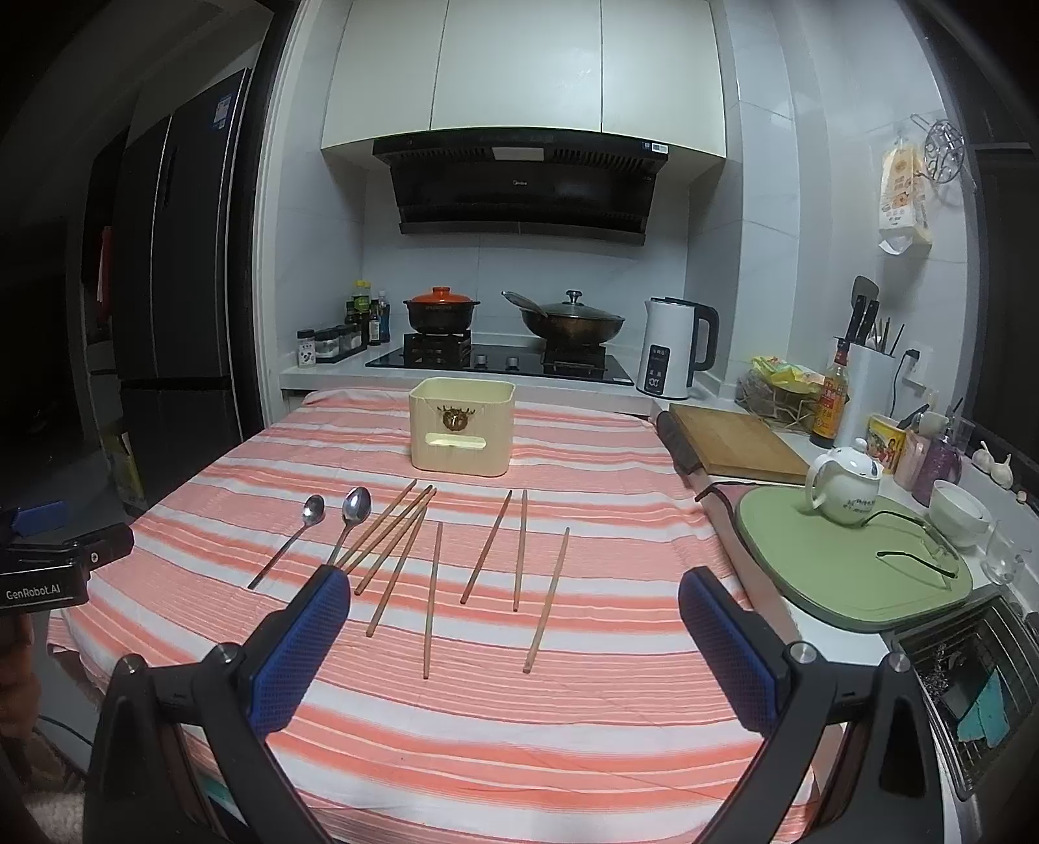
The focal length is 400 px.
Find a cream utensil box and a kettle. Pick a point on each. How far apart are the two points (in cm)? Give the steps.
Cream utensil box: at (460, 417), depth: about 59.5 cm
Kettle: at (669, 361), depth: about 87.6 cm
Difference in the image plane: about 47.5 cm
Depth difference = 87.6 - 59.5 = 28.1 cm
Distance = sqrt(difference in the image plane^2 + depth difference^2) = sqrt(47.5^2 + 28.1^2) = 55.2 cm
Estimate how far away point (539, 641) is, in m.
0.337
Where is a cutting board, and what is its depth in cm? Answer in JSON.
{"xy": [730, 443], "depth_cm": 61.0}
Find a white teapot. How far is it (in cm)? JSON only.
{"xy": [842, 482], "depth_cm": 36.7}
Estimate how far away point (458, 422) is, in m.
0.598
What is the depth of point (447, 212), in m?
1.196
